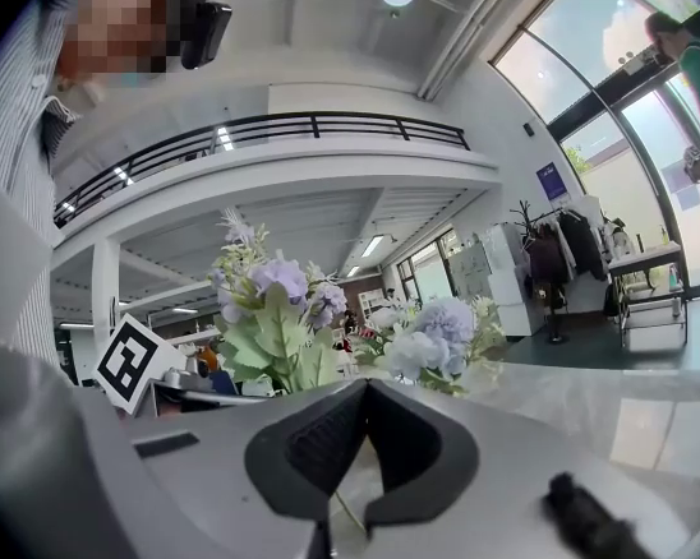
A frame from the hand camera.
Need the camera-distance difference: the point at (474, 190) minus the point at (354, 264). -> -1.80m
